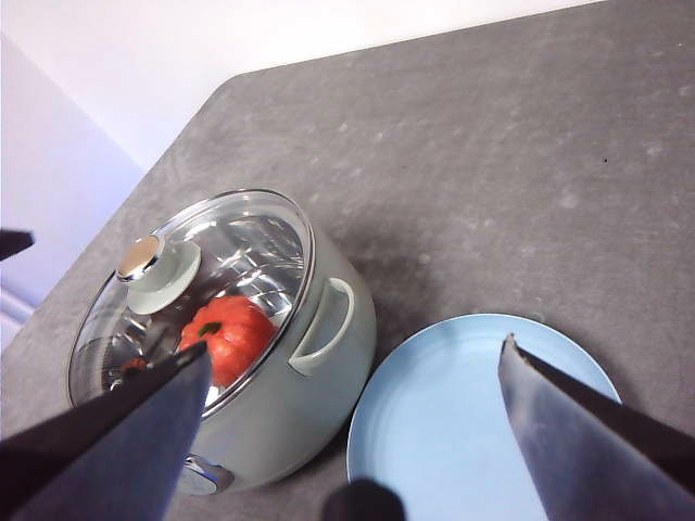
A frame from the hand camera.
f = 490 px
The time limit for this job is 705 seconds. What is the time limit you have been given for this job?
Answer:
The time limit for this job is 705 seconds.
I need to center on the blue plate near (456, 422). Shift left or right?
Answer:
Right
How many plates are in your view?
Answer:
Just one plate.
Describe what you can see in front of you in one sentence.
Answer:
A pot with a glass lid and a red-orange pumpkin-like item inside stands on a grey surface beside an empty light blue plate, with the gripper's fingers in the foreground.
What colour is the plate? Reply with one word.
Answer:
Blue
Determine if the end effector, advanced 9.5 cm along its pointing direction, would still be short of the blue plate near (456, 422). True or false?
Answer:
True
